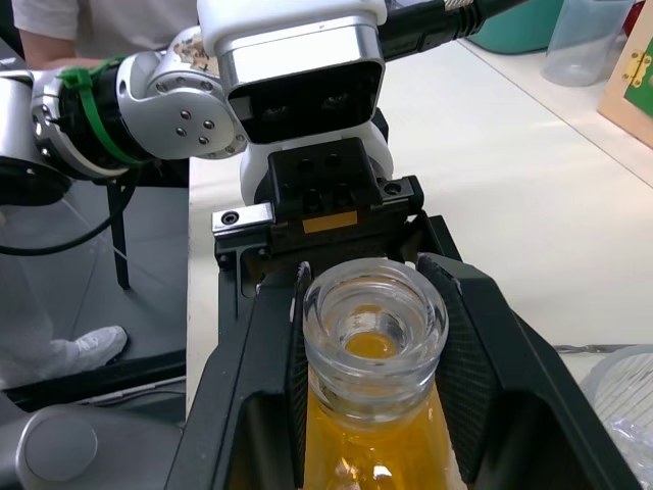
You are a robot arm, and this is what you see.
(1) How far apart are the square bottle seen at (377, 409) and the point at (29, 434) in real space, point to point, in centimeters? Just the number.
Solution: 36.7
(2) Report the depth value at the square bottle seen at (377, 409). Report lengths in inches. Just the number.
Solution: 3.1
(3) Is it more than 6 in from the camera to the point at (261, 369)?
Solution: no
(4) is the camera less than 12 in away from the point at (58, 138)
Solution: yes
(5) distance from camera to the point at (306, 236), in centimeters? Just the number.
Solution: 13.3
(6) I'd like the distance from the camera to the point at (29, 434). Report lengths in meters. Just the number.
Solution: 0.318
